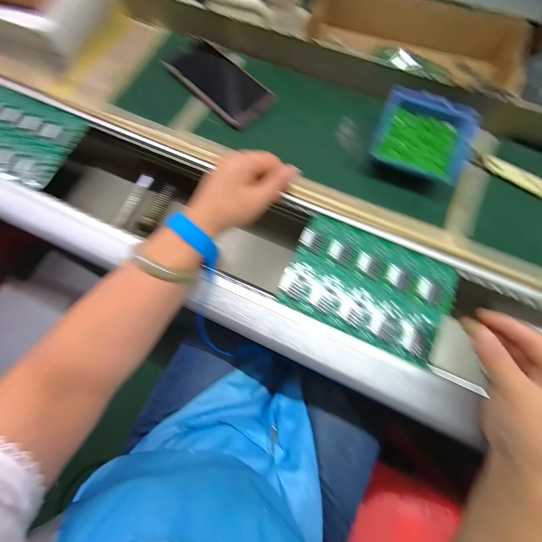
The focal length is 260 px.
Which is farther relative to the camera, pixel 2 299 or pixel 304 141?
pixel 2 299

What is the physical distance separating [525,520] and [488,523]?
34 mm

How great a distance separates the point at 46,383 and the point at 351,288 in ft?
1.009

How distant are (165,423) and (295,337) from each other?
0.868 ft

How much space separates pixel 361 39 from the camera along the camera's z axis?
20.61 inches

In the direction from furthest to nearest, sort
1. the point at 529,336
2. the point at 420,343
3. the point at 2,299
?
the point at 2,299 > the point at 420,343 > the point at 529,336

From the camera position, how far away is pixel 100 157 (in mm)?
418

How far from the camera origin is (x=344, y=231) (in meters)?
0.323

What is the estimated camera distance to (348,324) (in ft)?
0.953

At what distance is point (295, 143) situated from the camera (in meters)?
0.362

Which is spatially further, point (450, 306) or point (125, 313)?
point (450, 306)

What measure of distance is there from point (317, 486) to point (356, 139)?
0.482 metres

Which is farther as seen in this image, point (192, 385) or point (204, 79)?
point (192, 385)

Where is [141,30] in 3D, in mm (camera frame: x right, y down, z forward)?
(-207, -386, 413)

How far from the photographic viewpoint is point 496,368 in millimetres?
223

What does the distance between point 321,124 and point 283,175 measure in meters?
0.135

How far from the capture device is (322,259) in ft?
1.027

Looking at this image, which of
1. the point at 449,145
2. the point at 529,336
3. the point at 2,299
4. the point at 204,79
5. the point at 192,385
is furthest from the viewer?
the point at 2,299

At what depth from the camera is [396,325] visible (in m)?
0.291

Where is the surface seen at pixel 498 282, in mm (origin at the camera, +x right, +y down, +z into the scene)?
(268, 14, 304)

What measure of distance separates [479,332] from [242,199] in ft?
0.850

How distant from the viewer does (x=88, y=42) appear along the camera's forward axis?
39.2 cm

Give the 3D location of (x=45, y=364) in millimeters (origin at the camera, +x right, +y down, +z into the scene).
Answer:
(-195, 81, 223)
